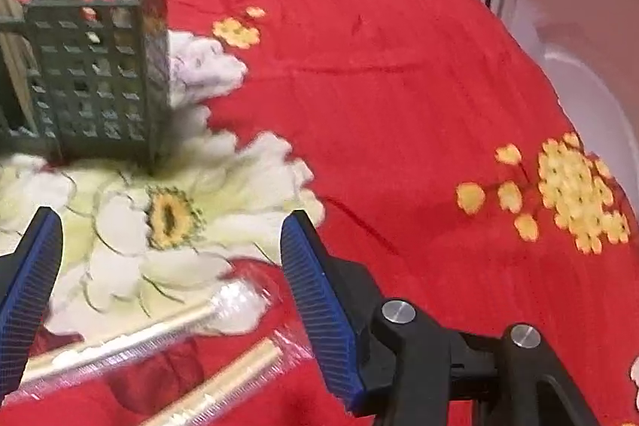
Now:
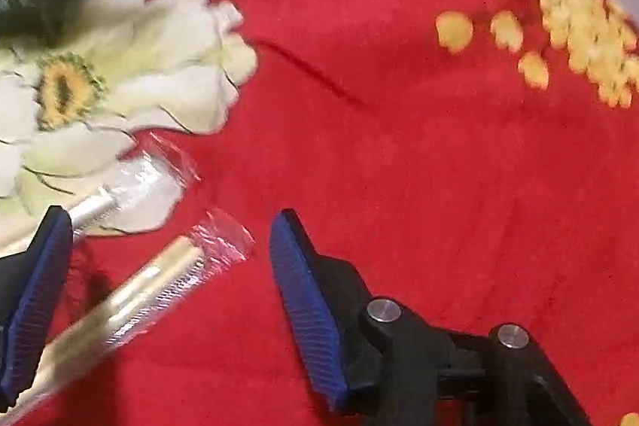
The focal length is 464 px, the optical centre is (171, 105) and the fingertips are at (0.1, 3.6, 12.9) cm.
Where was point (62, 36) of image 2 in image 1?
[161, 168]
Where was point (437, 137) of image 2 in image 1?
[450, 277]
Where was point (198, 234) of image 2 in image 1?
[277, 338]
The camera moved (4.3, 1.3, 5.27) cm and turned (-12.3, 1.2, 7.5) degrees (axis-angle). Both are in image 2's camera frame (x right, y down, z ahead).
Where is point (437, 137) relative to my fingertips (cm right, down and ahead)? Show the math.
In image 1: (450, 277)
Lens distortion: too large to triangulate
Estimated depth ≈ 14.0 cm
Right of the camera ≈ 9.1 cm
Down from the camera ≈ 1.1 cm
From the fingertips = (right, down, depth) - fingertips = (9.1, 1.1, 14.0) - (0.1, 3.6, 12.9) = (9.0, -2.5, 1.1) cm
Would the fingertips close on that exact spot? no
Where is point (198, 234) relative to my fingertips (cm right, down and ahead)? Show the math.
In image 1: (277, 338)
Lens distortion: too large to triangulate
Estimated depth ≈ 13.8 cm
Right of the camera ≈ 0.8 cm
Down from the camera ≈ 4.0 cm
From the fingertips = (right, down, depth) - fingertips = (0.8, 4.0, 13.8) - (0.1, 3.6, 12.9) = (0.7, 0.4, 0.9) cm
Would the fingertips close on that exact spot? maybe
